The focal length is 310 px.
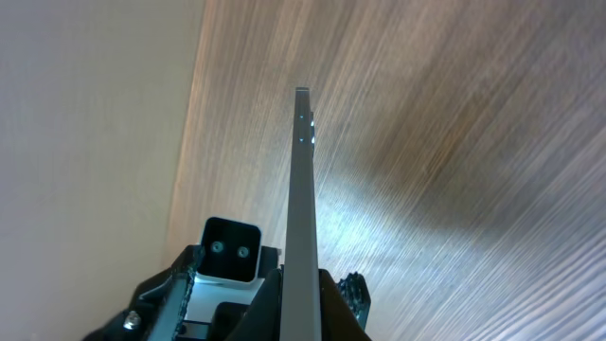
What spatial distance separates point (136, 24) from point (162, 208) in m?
0.36

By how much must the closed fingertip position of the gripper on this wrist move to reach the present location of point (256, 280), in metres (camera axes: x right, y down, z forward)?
(-0.030, 0.042, 0.118)

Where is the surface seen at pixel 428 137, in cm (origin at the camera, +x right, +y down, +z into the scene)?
(12.7, -3.1, 30.2)

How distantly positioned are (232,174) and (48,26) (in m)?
0.28

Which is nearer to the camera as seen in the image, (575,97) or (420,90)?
(575,97)

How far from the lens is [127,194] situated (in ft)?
1.76

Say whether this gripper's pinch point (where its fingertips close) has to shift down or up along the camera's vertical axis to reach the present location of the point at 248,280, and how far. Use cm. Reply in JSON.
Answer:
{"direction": "down", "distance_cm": 4.2}

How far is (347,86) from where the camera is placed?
342mm

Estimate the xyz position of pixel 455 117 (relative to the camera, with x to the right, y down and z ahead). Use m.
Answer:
(0.145, -0.048, 0.284)

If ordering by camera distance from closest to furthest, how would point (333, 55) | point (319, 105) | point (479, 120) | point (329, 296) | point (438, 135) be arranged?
point (329, 296), point (479, 120), point (438, 135), point (333, 55), point (319, 105)

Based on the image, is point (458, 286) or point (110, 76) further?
point (110, 76)

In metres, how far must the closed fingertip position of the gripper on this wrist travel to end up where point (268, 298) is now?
0.03

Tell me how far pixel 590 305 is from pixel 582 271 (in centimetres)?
3.0

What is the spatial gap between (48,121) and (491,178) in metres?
0.50

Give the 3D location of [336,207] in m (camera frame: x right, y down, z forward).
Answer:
(0.046, 0.048, 0.384)

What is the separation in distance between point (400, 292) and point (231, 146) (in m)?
0.31

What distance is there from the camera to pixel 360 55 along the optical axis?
0.33 metres

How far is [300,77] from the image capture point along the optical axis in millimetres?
376

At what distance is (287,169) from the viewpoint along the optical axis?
16.54 inches

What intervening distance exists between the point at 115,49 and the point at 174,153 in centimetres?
21.5

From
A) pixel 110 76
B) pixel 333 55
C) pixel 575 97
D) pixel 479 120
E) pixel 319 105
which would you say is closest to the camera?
pixel 575 97

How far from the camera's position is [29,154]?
38.5 cm

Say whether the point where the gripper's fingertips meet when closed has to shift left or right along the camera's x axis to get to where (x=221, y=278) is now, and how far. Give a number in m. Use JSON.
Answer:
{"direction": "left", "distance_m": 0.053}

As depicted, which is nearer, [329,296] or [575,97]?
[329,296]

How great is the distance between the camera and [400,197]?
1.093 ft

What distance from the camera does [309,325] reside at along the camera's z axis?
6.8 centimetres

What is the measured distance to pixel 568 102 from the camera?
0.775ft
